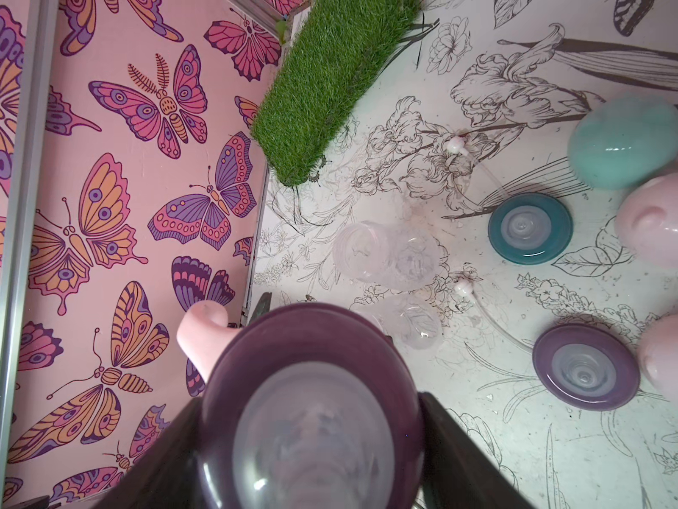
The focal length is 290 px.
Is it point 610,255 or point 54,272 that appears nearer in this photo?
point 610,255

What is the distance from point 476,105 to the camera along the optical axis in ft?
1.180

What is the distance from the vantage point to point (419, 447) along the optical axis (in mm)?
82

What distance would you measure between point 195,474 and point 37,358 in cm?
60.7

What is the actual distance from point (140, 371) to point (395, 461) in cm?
68.5

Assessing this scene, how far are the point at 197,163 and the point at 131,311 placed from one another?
0.318 m

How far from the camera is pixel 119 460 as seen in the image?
0.570 m

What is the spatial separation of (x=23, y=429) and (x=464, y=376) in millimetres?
709

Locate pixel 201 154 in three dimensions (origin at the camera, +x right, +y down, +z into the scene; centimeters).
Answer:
(-30.1, -20.3, 59.0)

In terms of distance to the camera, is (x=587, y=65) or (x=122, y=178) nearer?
(x=587, y=65)

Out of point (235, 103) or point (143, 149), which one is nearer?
point (143, 149)

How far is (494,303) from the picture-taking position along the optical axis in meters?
0.335

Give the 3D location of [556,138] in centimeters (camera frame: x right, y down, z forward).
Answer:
(21.6, -10.9, 31.0)

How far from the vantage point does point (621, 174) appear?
0.848 ft

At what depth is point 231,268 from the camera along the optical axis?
2.276 ft

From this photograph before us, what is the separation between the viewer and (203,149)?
59.2 cm

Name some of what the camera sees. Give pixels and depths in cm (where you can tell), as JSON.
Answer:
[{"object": "purple nipple collar", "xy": [306, 348]}, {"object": "teal cap", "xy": [623, 141], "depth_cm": 24.5}, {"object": "teal collar", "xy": [530, 228], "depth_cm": 29.2}]

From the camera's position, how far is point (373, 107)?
45.6cm
